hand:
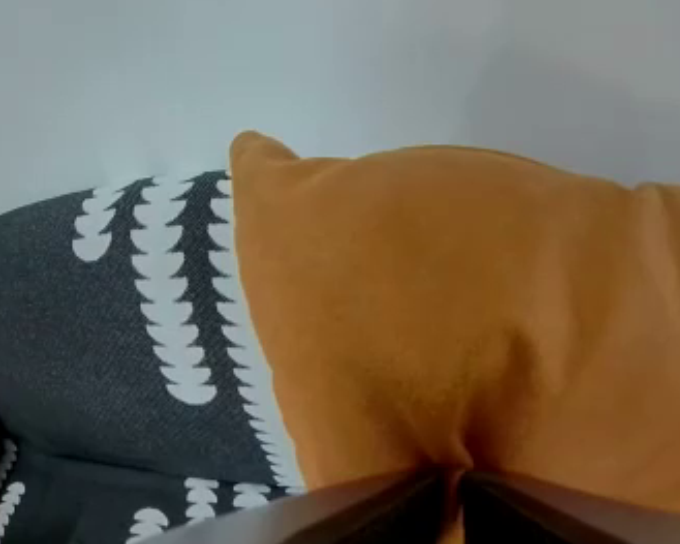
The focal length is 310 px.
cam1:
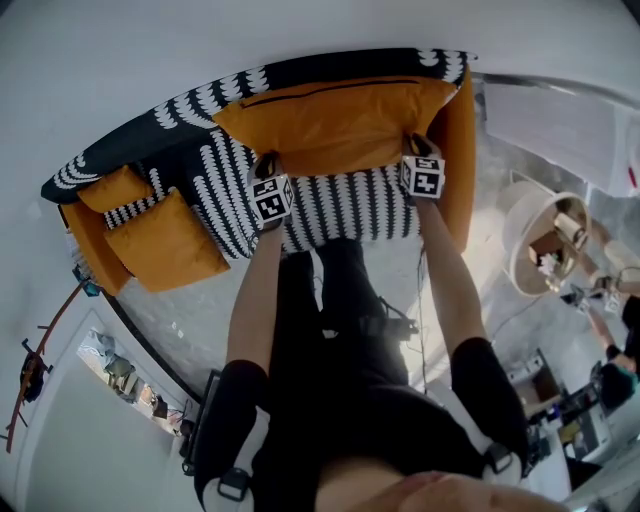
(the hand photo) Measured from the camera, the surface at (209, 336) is 206 mm away.
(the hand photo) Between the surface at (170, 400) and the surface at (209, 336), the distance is 77 mm.
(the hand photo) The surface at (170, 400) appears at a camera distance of 231 mm.
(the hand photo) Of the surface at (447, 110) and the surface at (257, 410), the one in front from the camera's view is the surface at (447, 110).
